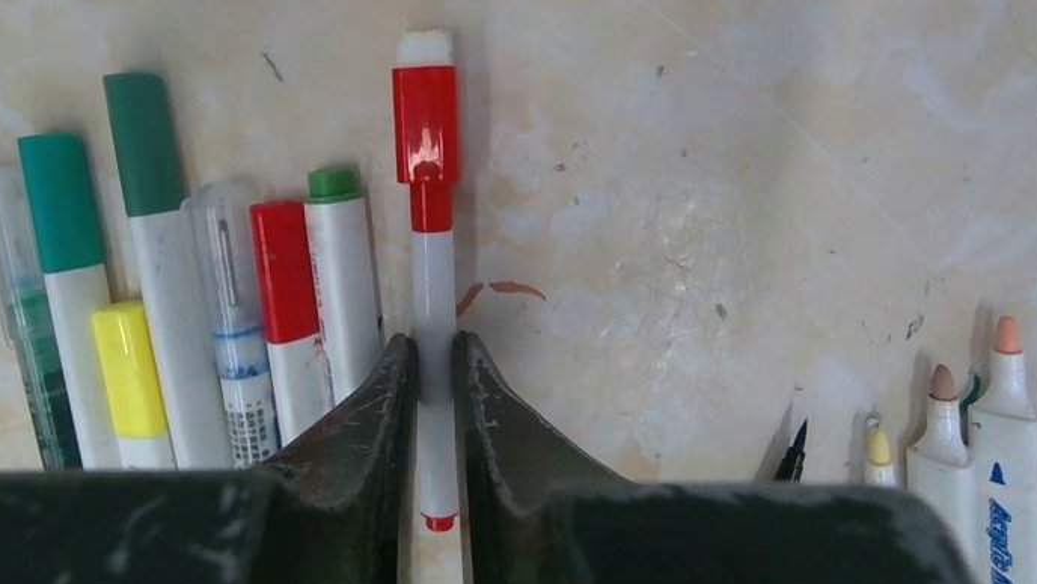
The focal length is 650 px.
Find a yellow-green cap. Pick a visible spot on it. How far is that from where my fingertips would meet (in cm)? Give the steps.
Where the fingertips would meet: pixel (439, 348), depth: about 14.9 cm
Yellow-green cap: pixel (121, 332), depth: about 14.5 cm
Forward = object depth - fingertip depth = 14.5 - 14.9 = -0.4 cm
Right of the fingertips: about -7.1 cm
Down from the fingertips: about -0.4 cm
Total distance = sqrt(forward^2 + right^2 + down^2) = sqrt((-0.4)^2 + (-7.1)^2 + (-0.4)^2) = 7.1 cm
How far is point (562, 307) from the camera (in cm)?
14.8
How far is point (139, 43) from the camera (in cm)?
14.4
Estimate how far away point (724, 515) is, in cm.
3.4
